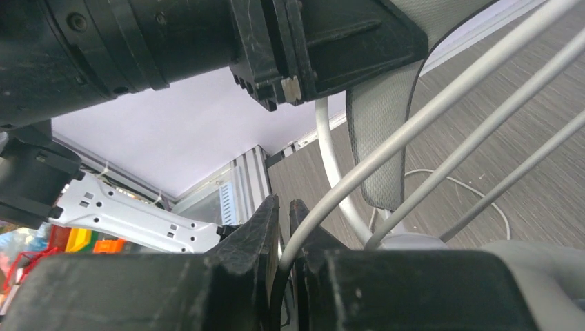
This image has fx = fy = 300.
Q: If you measured straight from the point at (31, 166) to the point at (229, 205) with a ruler, what would you get?
A: 414 mm.
Q: What's the distance between the point at (130, 110) and the point at (412, 91)?
A: 589 mm.
Q: The point at (229, 205) is how far from the camera?
A: 679 mm.
Q: What depth would a depth sensor at the camera report for the point at (225, 230)?
A: 426 mm.
Q: Checking: how far is the point at (428, 209) from the point at (225, 230)?
A: 299 mm.
